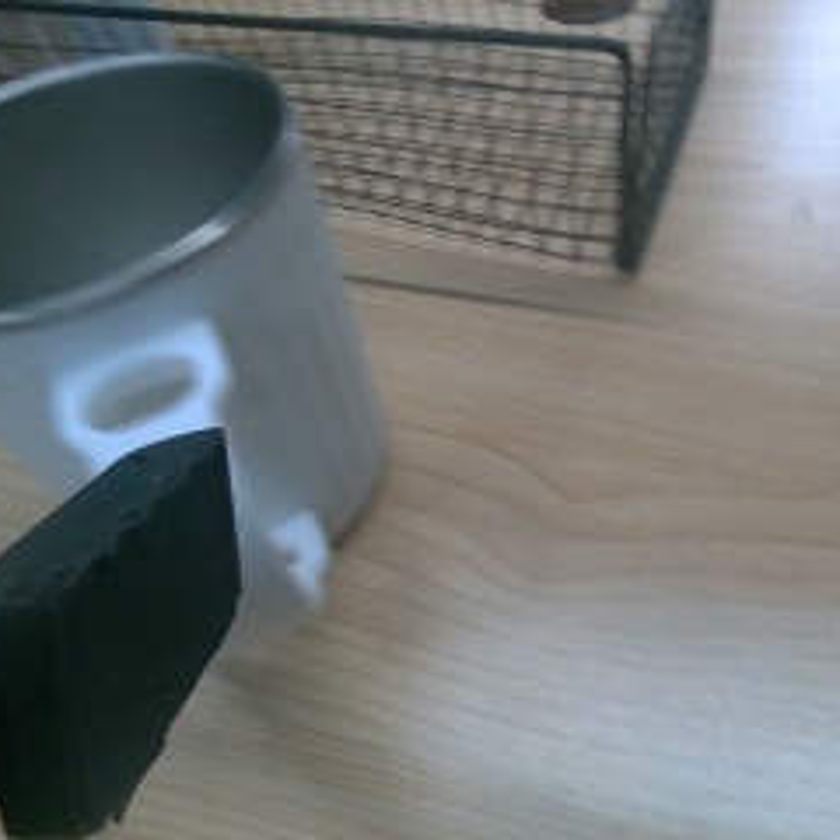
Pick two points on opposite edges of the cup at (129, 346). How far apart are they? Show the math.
True size ≈ 7.5 cm
Endpoints: (26, 461), (304, 155)
Apparent size = √((304 - 26)² + (461 - 155)²) = 413 px
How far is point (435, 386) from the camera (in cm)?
23.5
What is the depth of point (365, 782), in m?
0.166
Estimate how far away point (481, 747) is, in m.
0.168
